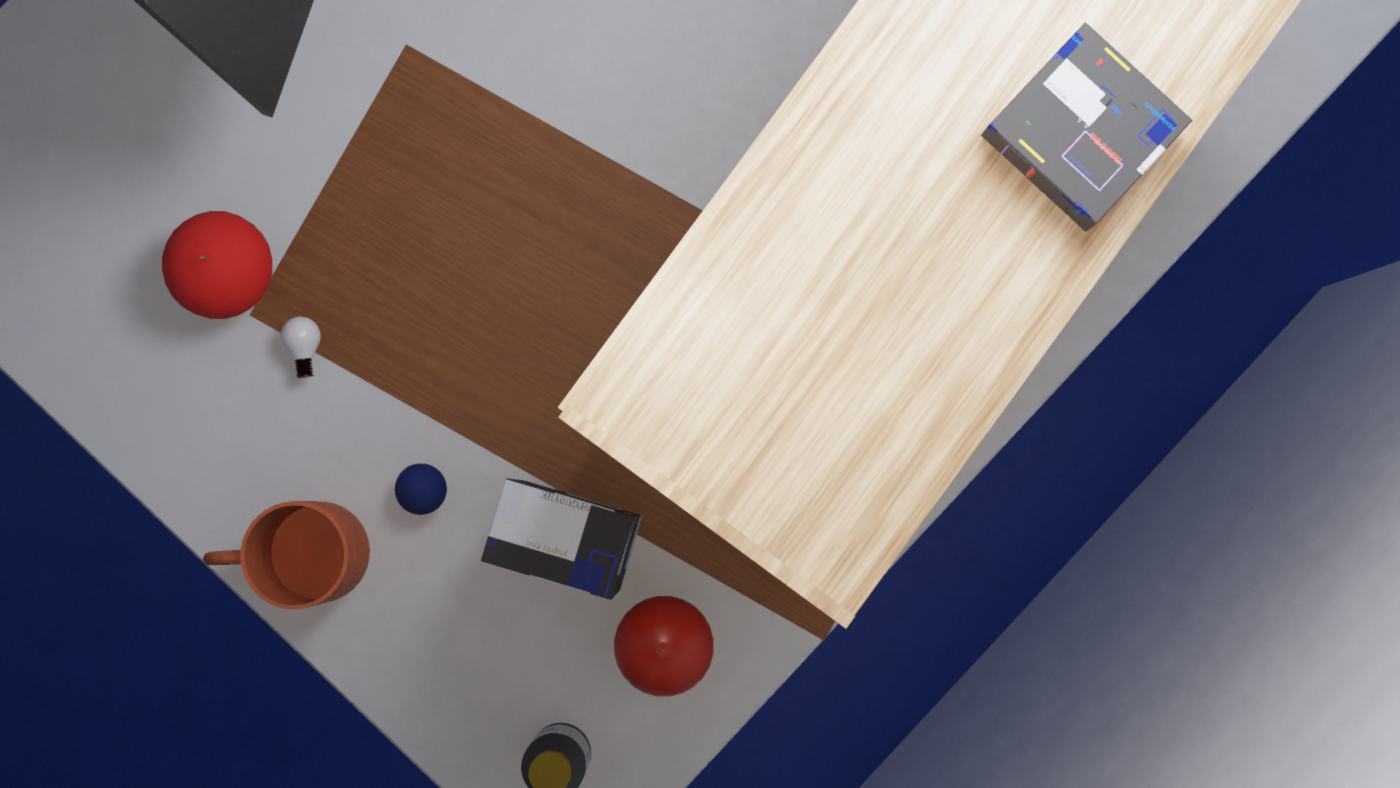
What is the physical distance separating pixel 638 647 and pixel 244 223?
43.7cm

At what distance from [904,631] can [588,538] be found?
1.126 meters

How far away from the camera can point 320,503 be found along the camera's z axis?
1.500m

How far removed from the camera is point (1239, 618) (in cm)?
161.2

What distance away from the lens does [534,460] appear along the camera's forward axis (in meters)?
1.560

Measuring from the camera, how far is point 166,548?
8.084ft

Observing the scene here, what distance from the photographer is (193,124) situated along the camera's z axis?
1.575 meters

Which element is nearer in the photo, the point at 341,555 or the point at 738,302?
the point at 738,302

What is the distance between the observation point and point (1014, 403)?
5.128 feet

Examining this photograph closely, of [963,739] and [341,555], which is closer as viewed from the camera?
[341,555]

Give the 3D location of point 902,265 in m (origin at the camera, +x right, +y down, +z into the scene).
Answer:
(0.113, -0.072, 1.119)

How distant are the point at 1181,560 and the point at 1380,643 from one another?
26.15 inches

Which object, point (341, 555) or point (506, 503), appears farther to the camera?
point (341, 555)

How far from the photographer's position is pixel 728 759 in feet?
8.039

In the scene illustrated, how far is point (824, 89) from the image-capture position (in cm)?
112.5

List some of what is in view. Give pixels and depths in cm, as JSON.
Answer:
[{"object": "bottle", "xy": [556, 757], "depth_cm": 143.2}]

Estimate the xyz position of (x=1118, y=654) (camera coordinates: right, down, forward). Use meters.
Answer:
(0.389, 0.242, 1.862)

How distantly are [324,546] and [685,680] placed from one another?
30.2 cm
